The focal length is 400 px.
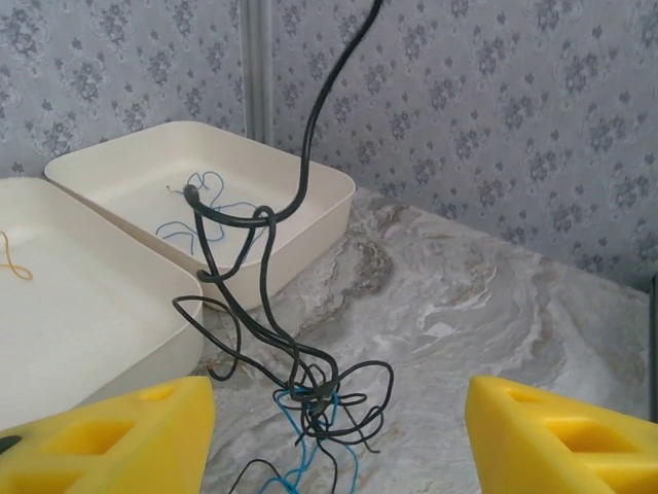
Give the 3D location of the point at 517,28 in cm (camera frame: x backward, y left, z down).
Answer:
(-52.4, -24.1, -28.8)

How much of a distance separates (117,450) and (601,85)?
622mm

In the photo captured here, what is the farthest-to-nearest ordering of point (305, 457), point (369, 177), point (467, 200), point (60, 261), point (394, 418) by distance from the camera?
1. point (369, 177)
2. point (467, 200)
3. point (60, 261)
4. point (394, 418)
5. point (305, 457)

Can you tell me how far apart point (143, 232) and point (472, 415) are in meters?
0.401

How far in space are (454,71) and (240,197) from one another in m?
0.373

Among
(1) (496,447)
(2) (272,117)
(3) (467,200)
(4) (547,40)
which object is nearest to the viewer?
(1) (496,447)

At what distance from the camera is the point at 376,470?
0.318 meters

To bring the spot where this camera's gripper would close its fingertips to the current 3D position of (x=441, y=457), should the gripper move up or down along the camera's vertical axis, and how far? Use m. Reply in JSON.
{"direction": "down", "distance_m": 0.138}

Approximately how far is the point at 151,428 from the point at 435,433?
32.9 centimetres

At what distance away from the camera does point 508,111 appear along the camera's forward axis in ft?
1.892

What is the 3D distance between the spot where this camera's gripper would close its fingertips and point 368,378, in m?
0.309

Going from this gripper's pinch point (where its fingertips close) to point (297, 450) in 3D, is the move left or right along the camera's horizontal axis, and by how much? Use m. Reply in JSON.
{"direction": "left", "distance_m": 0.031}

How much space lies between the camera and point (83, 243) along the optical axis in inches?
19.08

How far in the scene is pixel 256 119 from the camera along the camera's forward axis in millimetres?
819

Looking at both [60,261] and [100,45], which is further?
[100,45]

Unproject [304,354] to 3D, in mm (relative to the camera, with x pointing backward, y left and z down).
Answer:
(-404, 29, 107)

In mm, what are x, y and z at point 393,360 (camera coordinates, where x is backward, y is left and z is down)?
(-406, -60, 114)

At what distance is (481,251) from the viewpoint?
1.862 feet

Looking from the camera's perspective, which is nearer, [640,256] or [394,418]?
[394,418]

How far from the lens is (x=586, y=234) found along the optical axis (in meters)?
0.594

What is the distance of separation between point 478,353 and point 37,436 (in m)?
0.415

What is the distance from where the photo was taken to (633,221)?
55.2cm

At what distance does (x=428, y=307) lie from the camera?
0.471m

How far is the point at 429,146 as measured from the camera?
2.192 feet

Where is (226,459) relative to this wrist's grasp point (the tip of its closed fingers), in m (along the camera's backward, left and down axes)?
(-0.224, 0.086, 0.132)

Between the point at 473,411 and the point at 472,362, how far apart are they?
1.143 feet

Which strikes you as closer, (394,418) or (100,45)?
(394,418)
